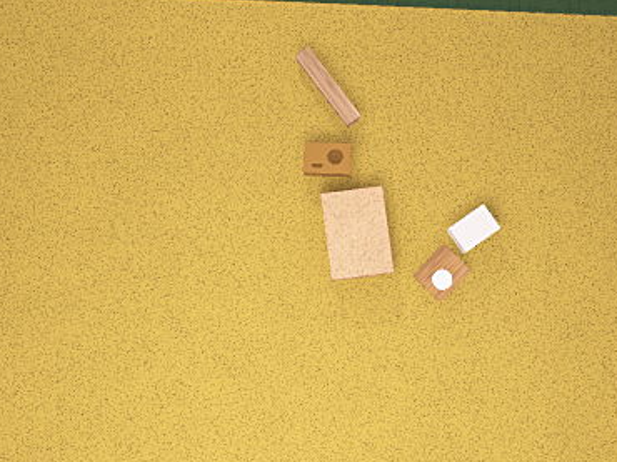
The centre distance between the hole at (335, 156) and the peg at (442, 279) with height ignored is 8.8 inches.
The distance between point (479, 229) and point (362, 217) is 6.3 inches.
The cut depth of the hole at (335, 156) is 0.5 inches.
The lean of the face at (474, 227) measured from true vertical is 90°.
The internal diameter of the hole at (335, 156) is 0.9 inches.
